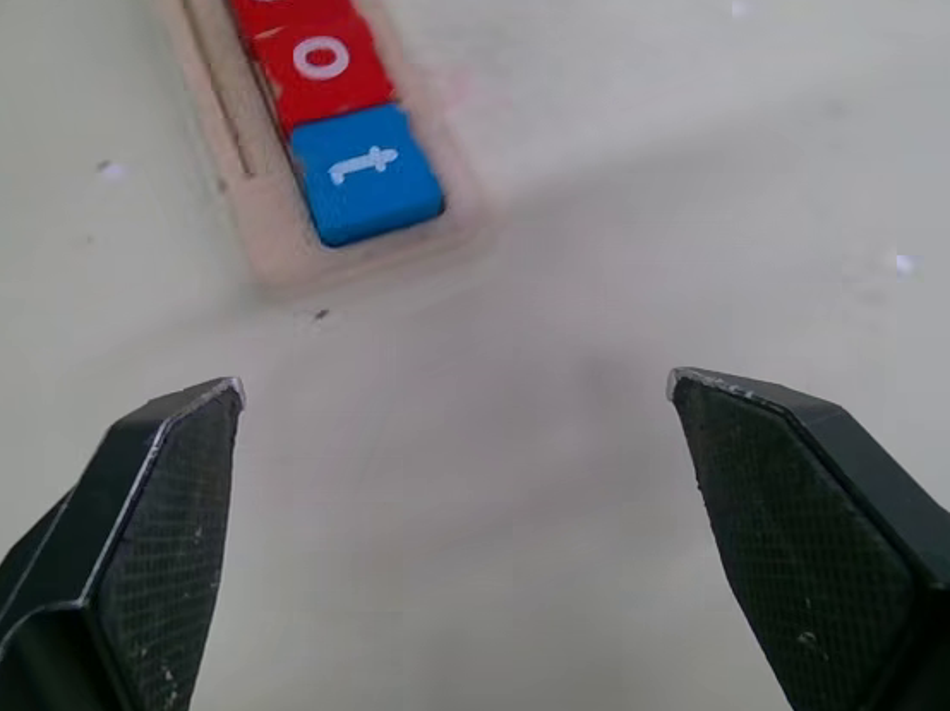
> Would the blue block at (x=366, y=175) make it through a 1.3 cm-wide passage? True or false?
False
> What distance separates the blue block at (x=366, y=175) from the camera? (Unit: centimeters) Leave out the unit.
17.0
